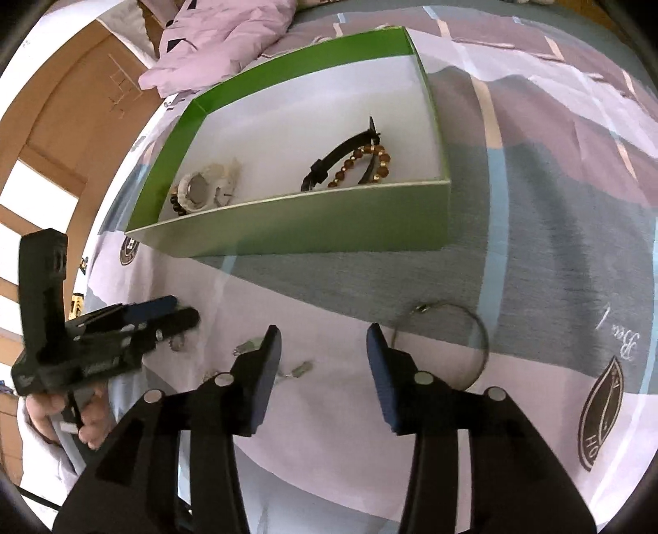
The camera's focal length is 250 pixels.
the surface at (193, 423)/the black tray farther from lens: black tray not visible
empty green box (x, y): not in frame
